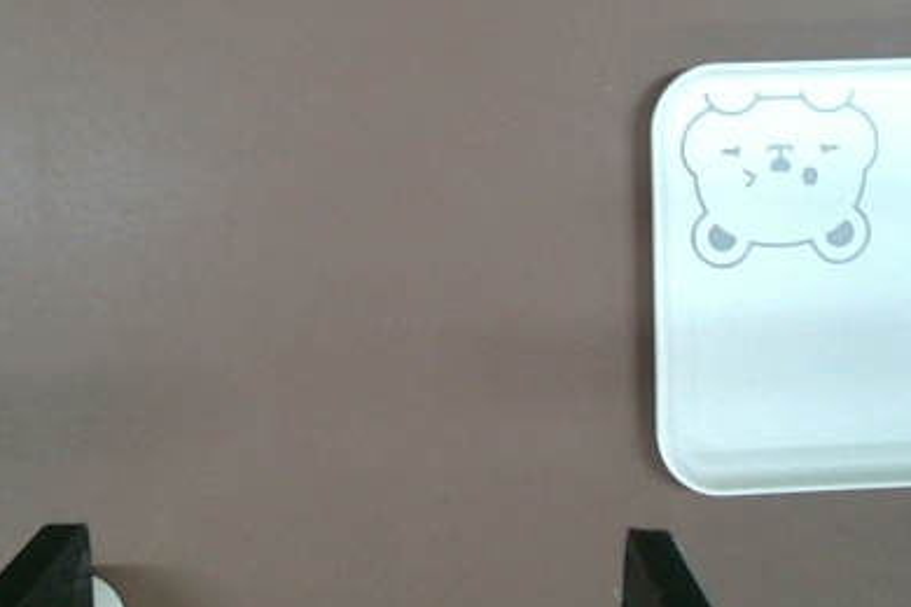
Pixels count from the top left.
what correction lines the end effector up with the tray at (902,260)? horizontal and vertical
Adjust 0.266 meters right and 0.021 meters up.
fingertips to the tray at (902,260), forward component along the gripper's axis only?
The tray at (902,260): 0.311 meters.
